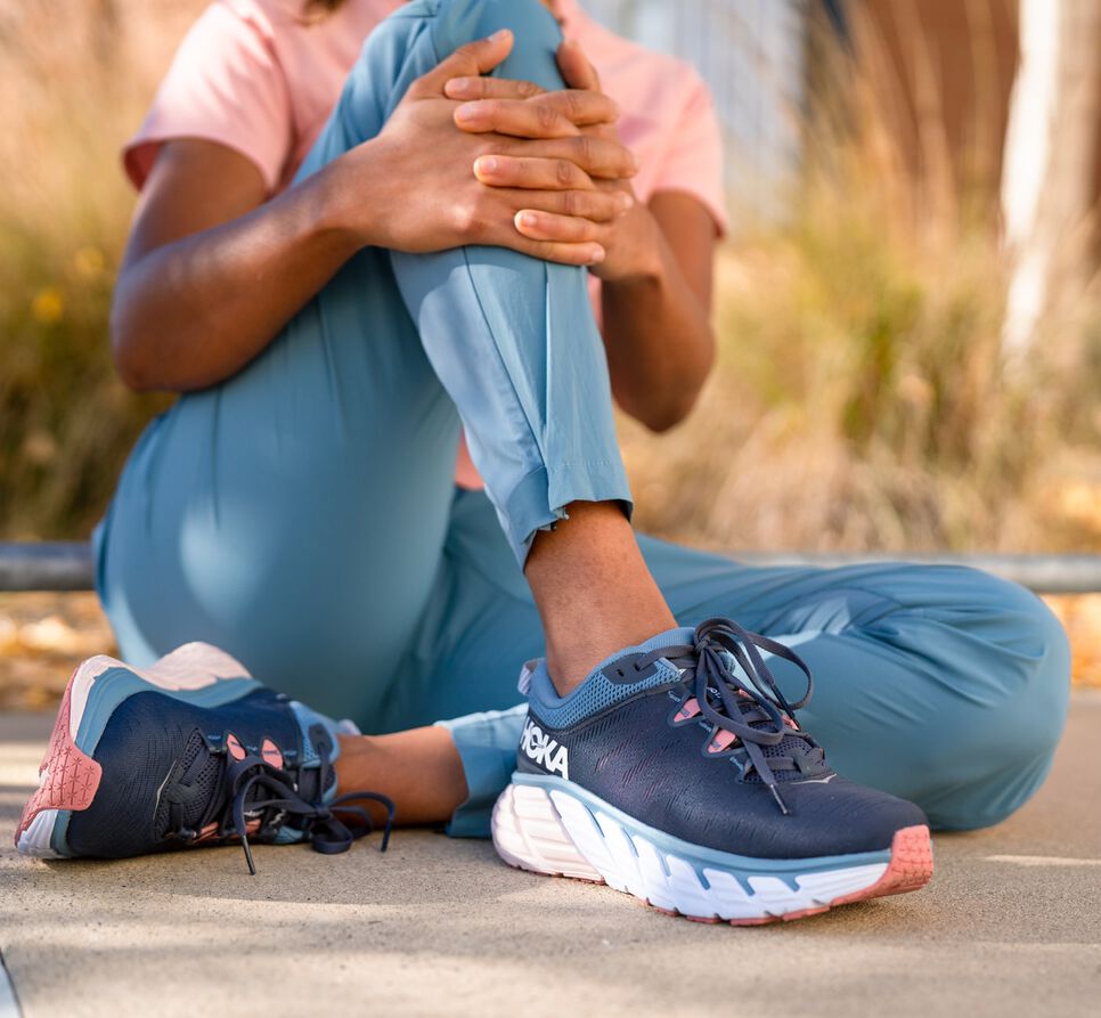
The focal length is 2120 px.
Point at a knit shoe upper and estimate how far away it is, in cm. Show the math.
Pixel: (706, 749)
Edge pixels: (528, 681), (921, 824)
Span in the image = sqrt((921 - 528)^2 + (824 - 681)^2) = 418 px
Physical span ≈ 26.0 cm
Depth = focal length * physical span / span in the image = 2120 * 26.0 / 418 = 131.9 cm
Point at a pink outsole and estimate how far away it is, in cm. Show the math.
Pixel: (892, 882)
Edge pixels: (523, 869), (930, 862)
Span in the image = sqrt((930 - 523)^2 + (869 - 862)^2) = 407 px
Physical span ≈ 23.8 cm
Depth = focal length * physical span / span in the image = 2120 * 23.8 / 407 = 124.0 cm
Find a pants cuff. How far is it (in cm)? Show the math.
Pixel: (483, 765)
Edge pixels: (467, 837), (496, 710)
Span in the image = sqrt((496 - 467)^2 + (837 - 710)^2) = 130 px
Physical span ≈ 9.2 cm
Depth = focal length * physical span / span in the image = 2120 * 9.2 / 130 = 150.0 cm
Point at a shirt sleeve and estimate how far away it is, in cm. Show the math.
Pixel: (696, 152)
Edge pixels: (688, 68), (720, 234)
Span in the image = sqrt((720 - 688)^2 + (234 - 68)^2) = 169 px
Physical span ≈ 15.4 cm
Depth = focal length * physical span / span in the image = 2120 * 15.4 / 169 = 193.2 cm
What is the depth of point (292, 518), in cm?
154.3
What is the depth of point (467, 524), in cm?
171.4
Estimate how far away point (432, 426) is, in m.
1.56
